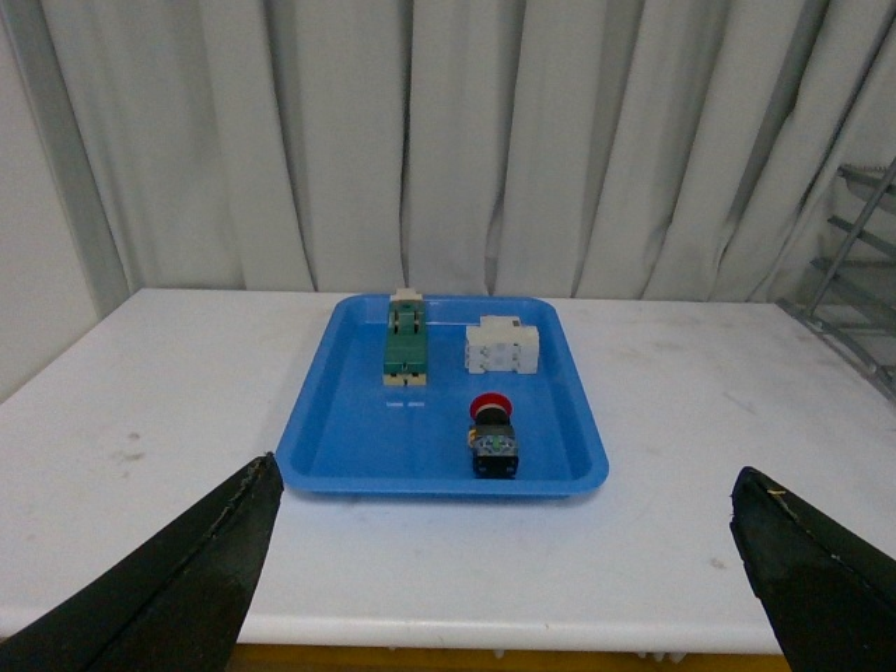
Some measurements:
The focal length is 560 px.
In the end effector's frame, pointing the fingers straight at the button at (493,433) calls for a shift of 0.030m right and 0.226m down.
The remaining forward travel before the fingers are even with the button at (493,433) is 0.287m.
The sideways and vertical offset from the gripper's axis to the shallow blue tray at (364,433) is 0.084m left and 0.256m down.
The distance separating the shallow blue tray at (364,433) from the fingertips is 0.421m.
